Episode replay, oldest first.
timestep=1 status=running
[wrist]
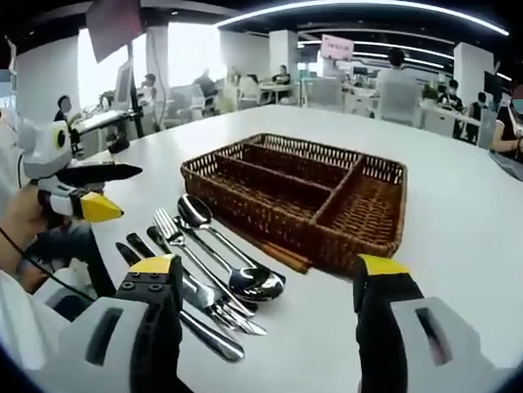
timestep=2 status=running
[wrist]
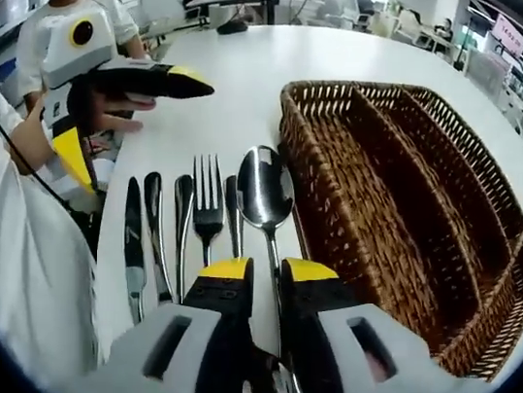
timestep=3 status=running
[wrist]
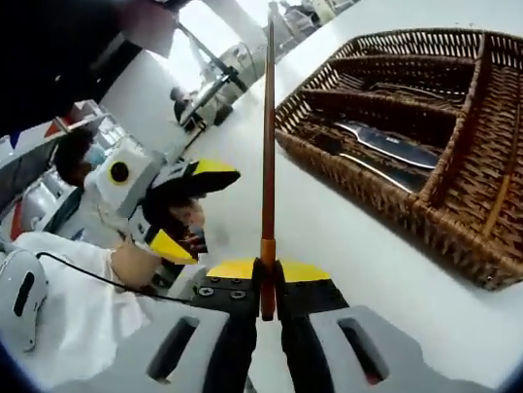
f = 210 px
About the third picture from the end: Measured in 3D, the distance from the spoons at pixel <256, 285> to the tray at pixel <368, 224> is 18.0 centimetres.
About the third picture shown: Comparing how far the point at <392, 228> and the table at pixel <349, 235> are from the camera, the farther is the table at pixel <349, 235>.
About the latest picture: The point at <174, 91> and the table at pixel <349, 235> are 402.7 centimetres apart.
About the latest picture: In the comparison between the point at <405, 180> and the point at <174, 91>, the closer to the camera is the point at <405, 180>.
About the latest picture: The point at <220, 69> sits 84.5 centimetres from the camera.
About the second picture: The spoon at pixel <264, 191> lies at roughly 15.6 centimetres from the camera.
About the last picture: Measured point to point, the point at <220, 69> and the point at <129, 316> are 100.9 centimetres apart.
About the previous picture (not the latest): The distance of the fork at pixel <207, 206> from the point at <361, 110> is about 17.7 centimetres.
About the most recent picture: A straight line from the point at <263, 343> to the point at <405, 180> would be 18.9 centimetres long.
